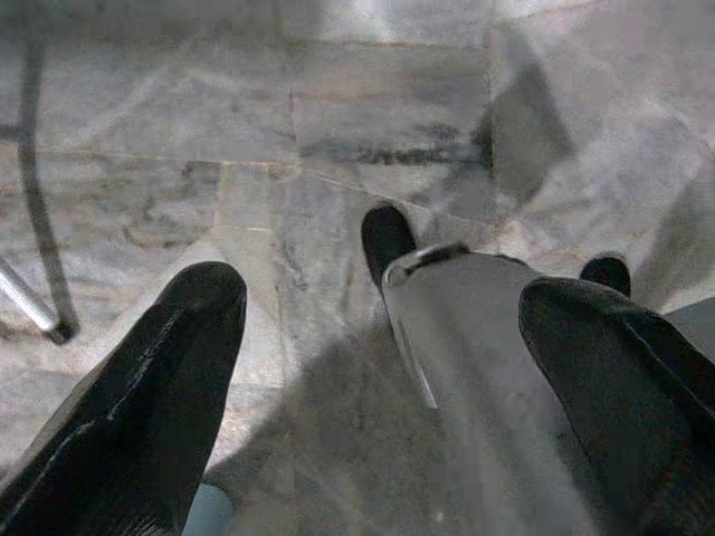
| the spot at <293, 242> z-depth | 62.4 centimeters |
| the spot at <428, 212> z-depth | 61.8 centimeters |
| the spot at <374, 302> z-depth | 62.9 centimeters |
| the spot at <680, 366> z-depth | 6.3 centimeters |
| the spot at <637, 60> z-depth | 60.1 centimeters |
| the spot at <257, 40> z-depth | 60.0 centimeters |
